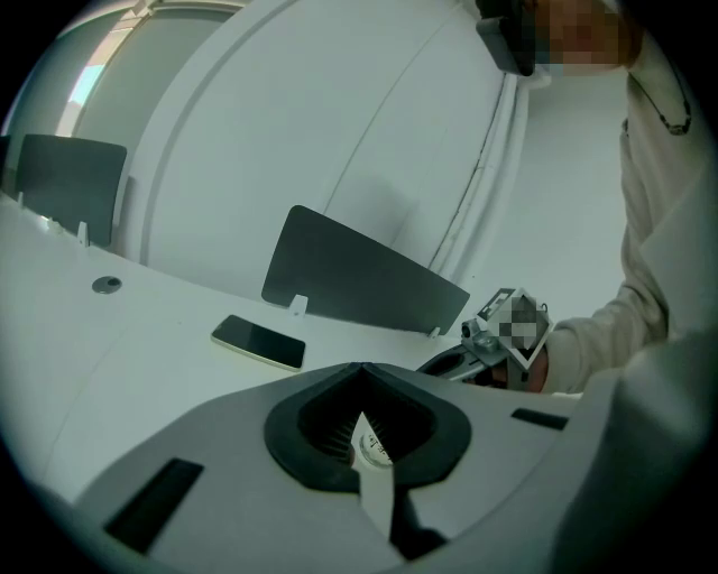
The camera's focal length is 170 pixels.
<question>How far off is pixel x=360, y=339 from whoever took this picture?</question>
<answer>It's about 43.7 centimeters away.</answer>
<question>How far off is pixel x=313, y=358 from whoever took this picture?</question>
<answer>It's about 30.1 centimeters away.</answer>
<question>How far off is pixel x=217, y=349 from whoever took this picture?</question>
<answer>It's about 20.6 centimeters away.</answer>
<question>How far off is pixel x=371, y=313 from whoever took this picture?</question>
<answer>It's about 50.3 centimeters away.</answer>
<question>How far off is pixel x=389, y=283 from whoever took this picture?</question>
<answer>It's about 48.4 centimeters away.</answer>
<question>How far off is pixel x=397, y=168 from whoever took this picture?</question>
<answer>It's about 48.1 centimeters away.</answer>
